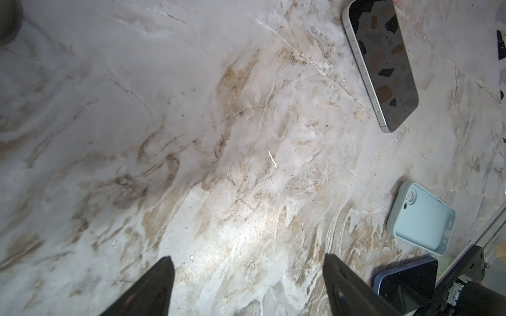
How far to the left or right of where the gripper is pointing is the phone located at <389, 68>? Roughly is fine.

Right by 17 cm.

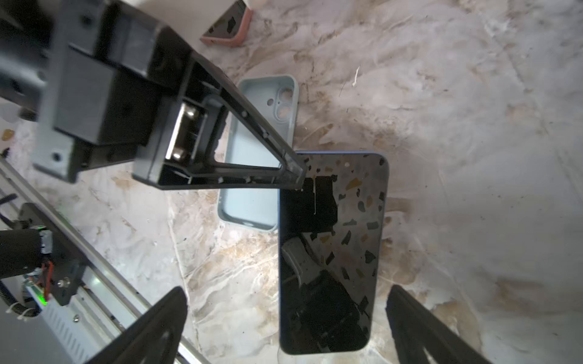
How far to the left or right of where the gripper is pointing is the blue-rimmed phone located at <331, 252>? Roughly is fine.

Right by 3 cm.

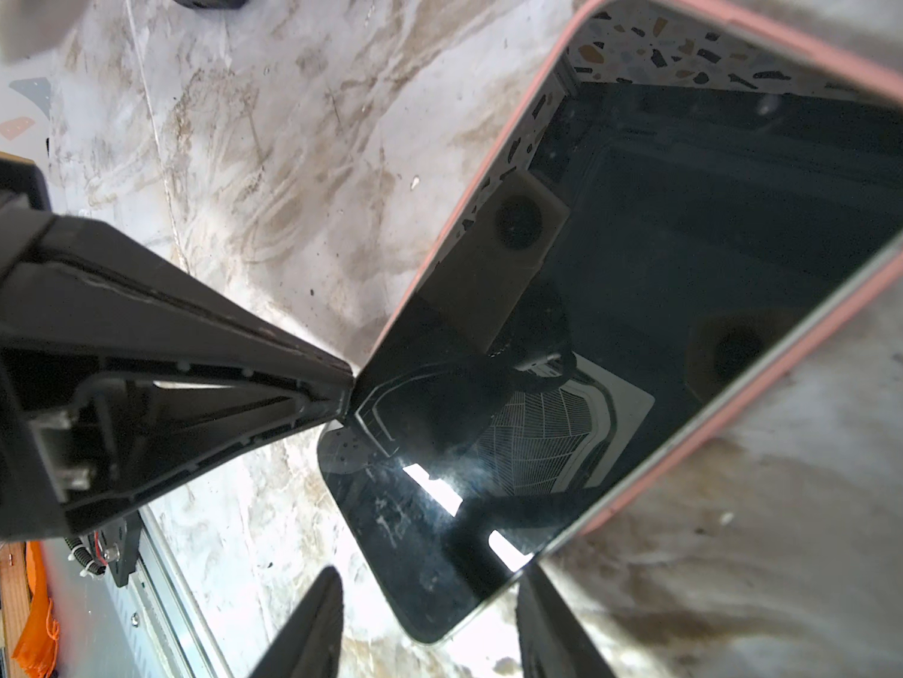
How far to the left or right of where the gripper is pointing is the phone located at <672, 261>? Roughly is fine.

Right by 5 cm.

